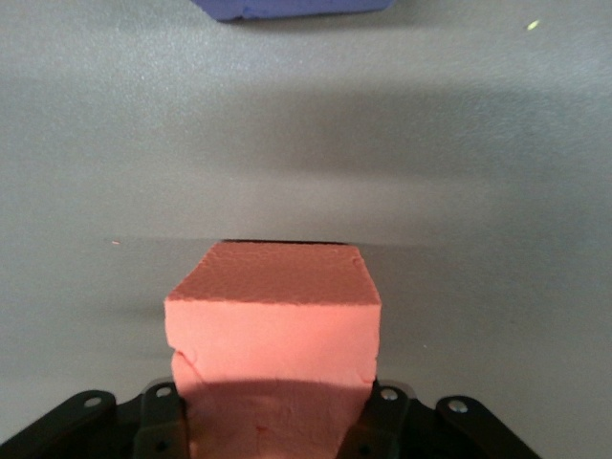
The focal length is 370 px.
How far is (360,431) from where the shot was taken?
90mm

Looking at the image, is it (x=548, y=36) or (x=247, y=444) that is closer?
(x=247, y=444)

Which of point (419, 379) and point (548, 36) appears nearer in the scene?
point (548, 36)

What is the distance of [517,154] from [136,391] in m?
0.208

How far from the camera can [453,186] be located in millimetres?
149

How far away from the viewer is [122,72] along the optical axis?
0.137 m

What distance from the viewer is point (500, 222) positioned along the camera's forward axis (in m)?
0.154

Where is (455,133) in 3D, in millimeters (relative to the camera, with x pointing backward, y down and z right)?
(-143, -39, 57)

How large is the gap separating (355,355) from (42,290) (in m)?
0.152

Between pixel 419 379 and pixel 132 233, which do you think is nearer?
pixel 132 233

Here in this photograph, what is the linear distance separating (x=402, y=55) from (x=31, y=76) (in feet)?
0.454

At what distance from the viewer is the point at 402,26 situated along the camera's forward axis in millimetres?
131

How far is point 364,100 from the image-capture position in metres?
0.139

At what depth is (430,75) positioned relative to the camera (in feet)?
0.445

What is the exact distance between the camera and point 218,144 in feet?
0.478

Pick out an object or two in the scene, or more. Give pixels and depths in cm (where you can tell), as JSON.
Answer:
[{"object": "orange block", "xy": [273, 325], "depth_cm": 9.6}, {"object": "purple-blue cube", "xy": [287, 8]}]

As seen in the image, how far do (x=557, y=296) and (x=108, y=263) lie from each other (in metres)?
0.201

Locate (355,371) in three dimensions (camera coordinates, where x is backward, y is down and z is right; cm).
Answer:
(-10.2, 3.8, 1.3)
